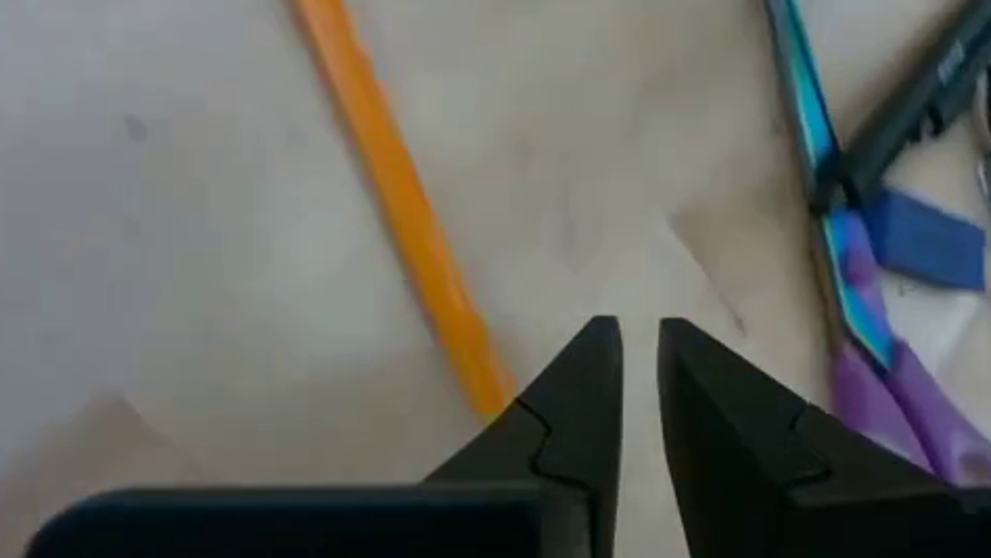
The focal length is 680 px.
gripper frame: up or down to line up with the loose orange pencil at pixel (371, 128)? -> up
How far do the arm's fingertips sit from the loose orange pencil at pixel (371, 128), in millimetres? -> 59mm
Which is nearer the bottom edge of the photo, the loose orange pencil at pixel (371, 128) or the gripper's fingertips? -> the gripper's fingertips
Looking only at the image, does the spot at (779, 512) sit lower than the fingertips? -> yes
